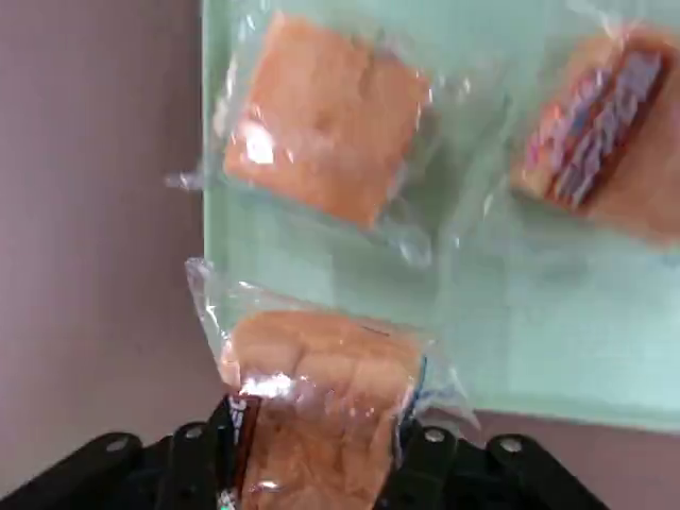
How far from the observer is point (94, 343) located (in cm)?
26.4

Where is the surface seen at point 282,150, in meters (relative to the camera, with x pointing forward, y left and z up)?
(0.180, 0.026, 0.048)

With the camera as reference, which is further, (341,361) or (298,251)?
(298,251)

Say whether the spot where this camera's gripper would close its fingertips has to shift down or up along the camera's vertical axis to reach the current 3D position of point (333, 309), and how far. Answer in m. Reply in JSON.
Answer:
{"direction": "up", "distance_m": 0.022}

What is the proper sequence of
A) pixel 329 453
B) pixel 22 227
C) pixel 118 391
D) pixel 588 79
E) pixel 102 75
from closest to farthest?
pixel 329 453 → pixel 588 79 → pixel 102 75 → pixel 22 227 → pixel 118 391

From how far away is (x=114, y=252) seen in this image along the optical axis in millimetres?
246

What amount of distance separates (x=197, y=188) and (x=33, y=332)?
6.03 inches

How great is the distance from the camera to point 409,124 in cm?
17.6

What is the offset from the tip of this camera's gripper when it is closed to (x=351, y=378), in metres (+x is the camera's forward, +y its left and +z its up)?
(-0.028, -0.011, 0.014)

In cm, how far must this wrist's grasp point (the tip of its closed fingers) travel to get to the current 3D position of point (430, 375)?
9.9

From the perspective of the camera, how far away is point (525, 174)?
18.6 centimetres

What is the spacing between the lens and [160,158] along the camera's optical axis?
228 mm

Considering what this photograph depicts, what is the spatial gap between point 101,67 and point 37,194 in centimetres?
8.5

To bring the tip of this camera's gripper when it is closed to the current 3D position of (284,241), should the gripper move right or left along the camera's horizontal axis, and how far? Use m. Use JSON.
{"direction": "left", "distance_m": 0.024}

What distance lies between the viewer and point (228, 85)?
21.1 centimetres

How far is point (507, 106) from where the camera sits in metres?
0.20

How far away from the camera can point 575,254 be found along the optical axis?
0.717 feet

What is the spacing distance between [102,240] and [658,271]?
31.2cm

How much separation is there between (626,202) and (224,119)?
191mm

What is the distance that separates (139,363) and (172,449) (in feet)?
0.62

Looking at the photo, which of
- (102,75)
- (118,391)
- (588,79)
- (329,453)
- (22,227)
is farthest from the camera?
(118,391)

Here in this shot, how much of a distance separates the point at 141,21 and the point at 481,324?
0.24 m

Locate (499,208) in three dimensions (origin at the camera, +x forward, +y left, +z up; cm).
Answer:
(21.6, -8.3, 2.7)

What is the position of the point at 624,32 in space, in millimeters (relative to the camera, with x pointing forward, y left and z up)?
(158, -109, 89)

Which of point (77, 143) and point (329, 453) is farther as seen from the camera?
point (77, 143)

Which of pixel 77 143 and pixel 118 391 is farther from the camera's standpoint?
pixel 118 391

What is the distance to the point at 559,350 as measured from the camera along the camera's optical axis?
234mm
